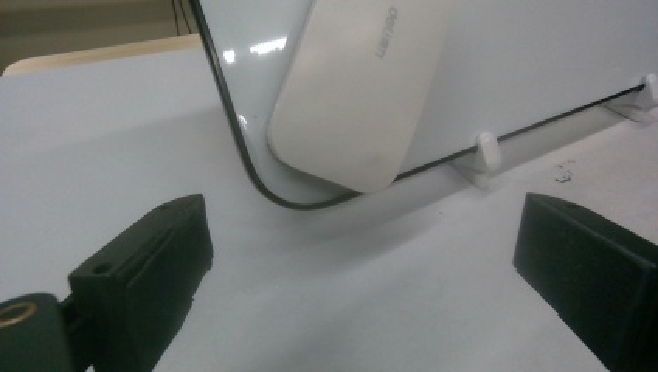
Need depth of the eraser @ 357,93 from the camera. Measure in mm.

Looks like 145 mm.

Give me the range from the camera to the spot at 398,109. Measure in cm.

Estimated at 15.0 cm.

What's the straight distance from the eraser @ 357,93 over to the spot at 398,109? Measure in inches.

It's about 0.8 in.

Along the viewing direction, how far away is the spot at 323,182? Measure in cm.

16.4 cm or so.

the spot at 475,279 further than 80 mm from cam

yes

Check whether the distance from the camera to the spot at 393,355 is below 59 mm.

no

